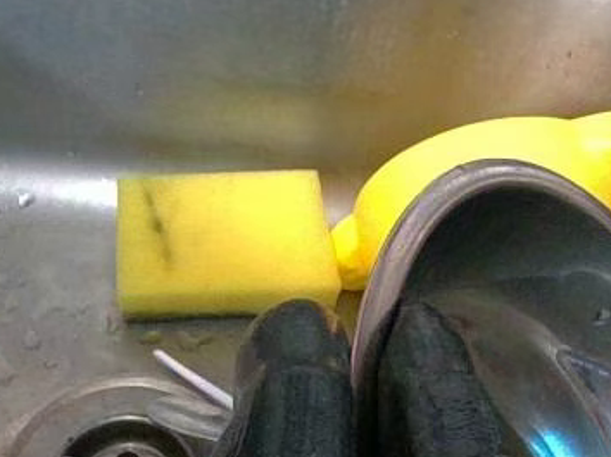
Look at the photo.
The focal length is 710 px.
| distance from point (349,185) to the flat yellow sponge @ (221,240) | 64 millimeters |
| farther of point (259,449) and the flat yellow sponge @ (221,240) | the flat yellow sponge @ (221,240) |
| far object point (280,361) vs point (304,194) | point (304,194) |
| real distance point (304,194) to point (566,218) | 159 millimeters |
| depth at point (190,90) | 286 millimeters |
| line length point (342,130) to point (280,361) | 229 millimeters |
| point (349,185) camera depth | 311 millimeters |
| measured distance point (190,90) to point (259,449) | 239 millimeters |
